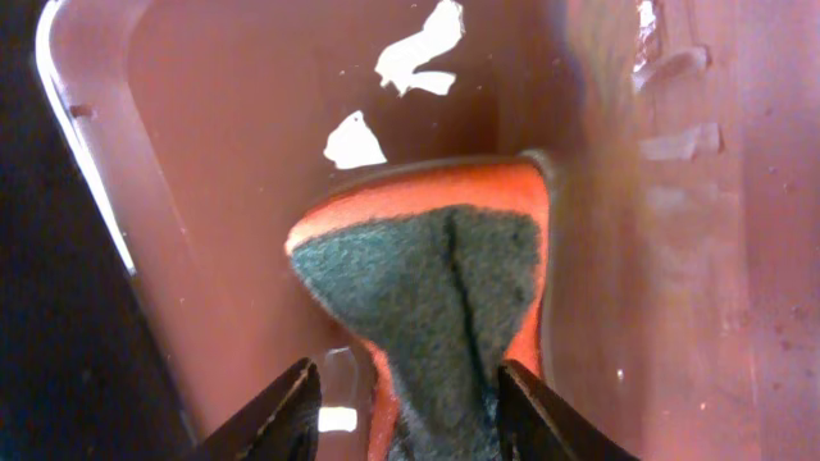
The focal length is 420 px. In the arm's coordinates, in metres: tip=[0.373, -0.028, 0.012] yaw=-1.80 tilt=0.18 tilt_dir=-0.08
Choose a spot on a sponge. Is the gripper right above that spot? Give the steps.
Sponge: pixel (423, 269)
Where the gripper would land: (405, 381)
Gap right in the image: about 0.003 m
Gap up in the image: about 0.031 m
Image right, in the arm's axes = (cos(yaw), sin(yaw)) = (cos(-1.80), sin(-1.80)) = (-0.227, -0.974)
Image up, in the arm's axes = (-sin(yaw), cos(yaw)) = (0.974, -0.227)
Move = gap right * image right + gap up * image up = 0.003 * (-0.227, -0.974) + 0.031 * (0.974, -0.227) = (0.030, -0.010) m
Goal = tip + move = (0.373, -0.028) + (0.030, -0.010) = (0.403, -0.038) m
Distance to move = sqrt(0.030^2 + (-0.010)^2) = 0.032 m
Lined up (within 0.02 m)? 0.032 >= 0.02, so no
